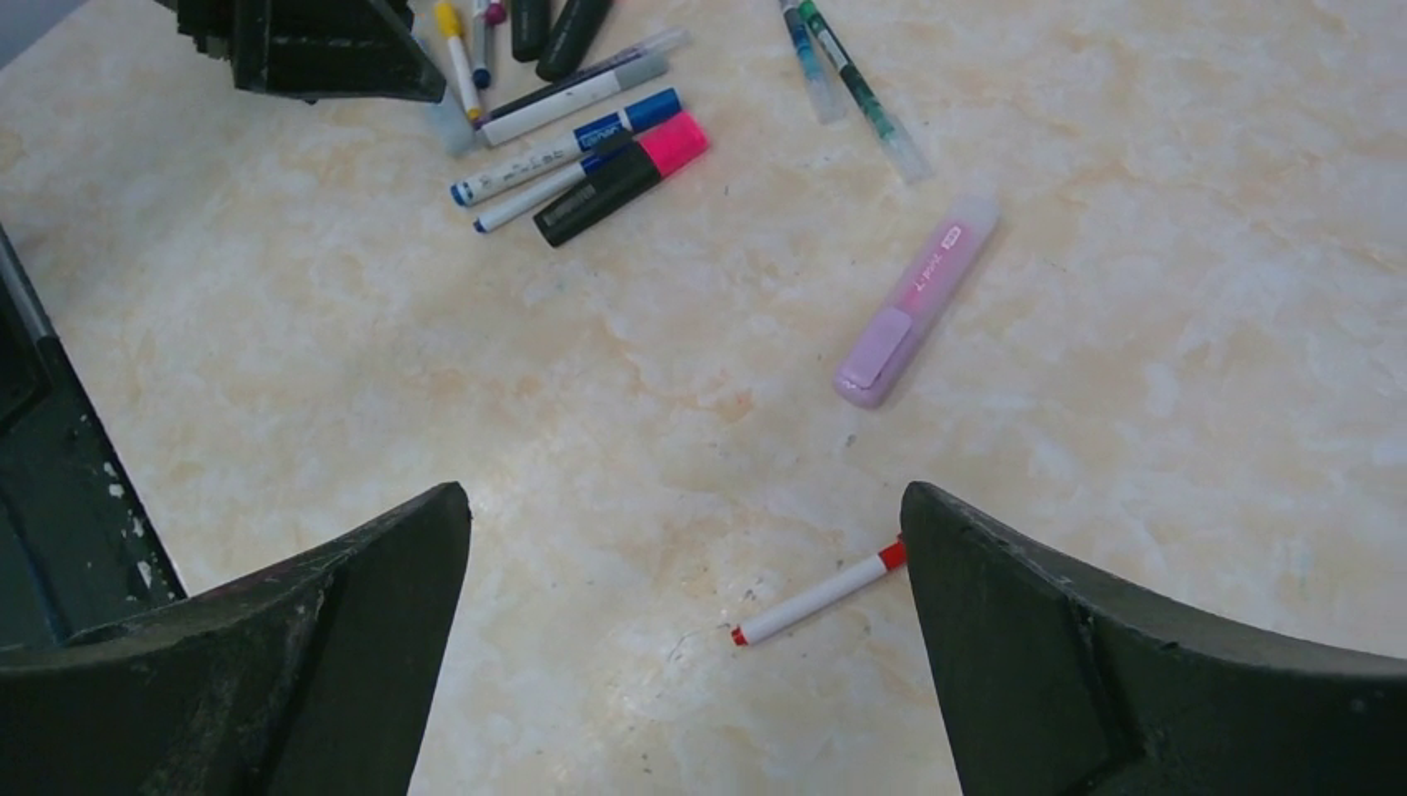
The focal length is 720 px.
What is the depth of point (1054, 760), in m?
0.087
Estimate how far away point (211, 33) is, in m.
0.274
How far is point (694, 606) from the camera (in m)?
0.320
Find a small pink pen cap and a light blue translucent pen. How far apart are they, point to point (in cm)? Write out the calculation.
Small pink pen cap: pixel (871, 368), depth ≈ 32.2 cm
Light blue translucent pen: pixel (828, 103), depth ≈ 39.6 cm
Difference in the image plane ≈ 15.0 cm
Depth difference = 39.6 - 32.2 = 7.4 cm
Total distance = √(difference in the image plane² + depth difference²) = √(15.0² + 7.4²) = 16.7 cm
